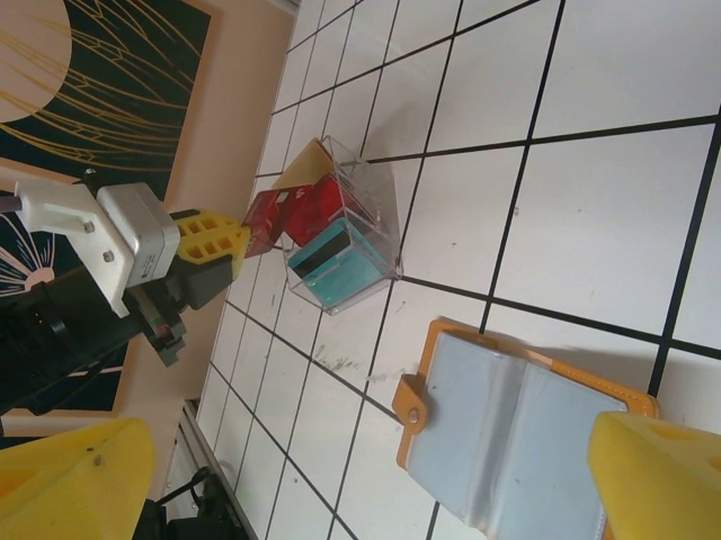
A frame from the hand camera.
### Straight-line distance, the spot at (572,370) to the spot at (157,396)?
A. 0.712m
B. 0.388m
A. 0.712m

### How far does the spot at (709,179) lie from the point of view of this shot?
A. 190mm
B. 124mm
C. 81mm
A. 190mm

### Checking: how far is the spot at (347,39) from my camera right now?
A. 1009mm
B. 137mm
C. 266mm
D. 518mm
D. 518mm

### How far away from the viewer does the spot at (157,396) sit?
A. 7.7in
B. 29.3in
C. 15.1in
B. 29.3in

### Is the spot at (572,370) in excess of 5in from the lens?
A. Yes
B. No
A. Yes

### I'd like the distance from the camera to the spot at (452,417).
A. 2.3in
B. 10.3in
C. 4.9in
B. 10.3in

